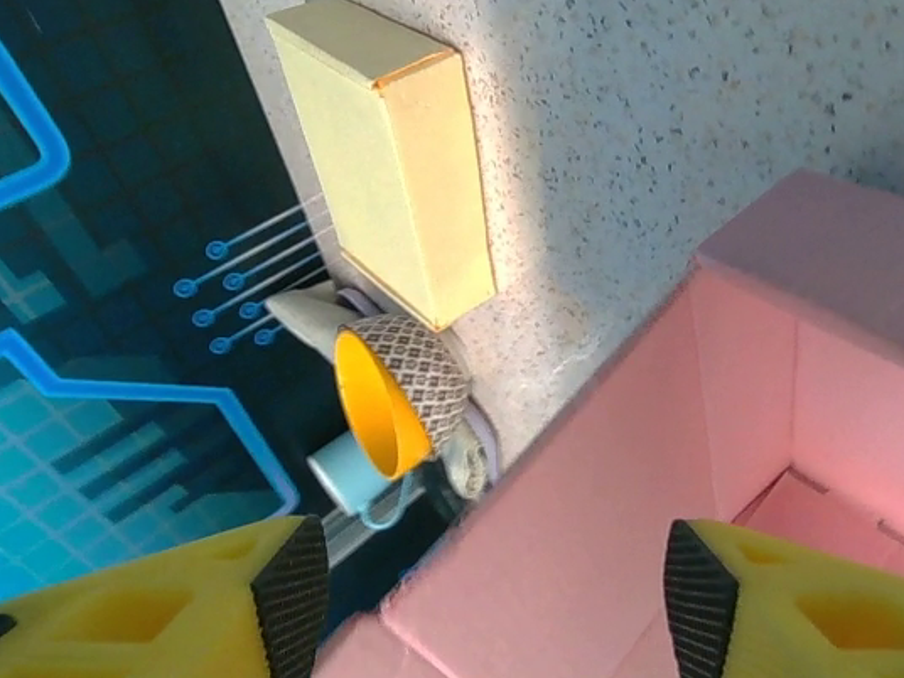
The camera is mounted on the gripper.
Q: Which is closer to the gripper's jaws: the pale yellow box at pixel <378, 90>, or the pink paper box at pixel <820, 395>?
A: the pink paper box
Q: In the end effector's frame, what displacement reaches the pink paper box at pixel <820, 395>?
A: 10.8 cm right; 5.2 cm down; 11.6 cm forward
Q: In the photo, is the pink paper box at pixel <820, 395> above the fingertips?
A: yes
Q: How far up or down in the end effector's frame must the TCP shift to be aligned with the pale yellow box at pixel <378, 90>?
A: 3.1 cm up
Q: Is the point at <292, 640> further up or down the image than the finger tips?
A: down
